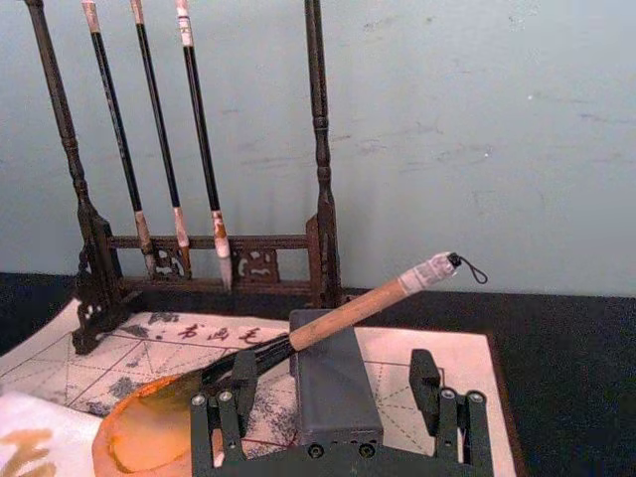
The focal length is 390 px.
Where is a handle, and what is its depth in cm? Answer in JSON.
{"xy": [435, 268], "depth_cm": 22.4}
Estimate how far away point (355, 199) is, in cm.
45.1
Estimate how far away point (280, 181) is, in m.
0.469
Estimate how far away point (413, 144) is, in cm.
41.3
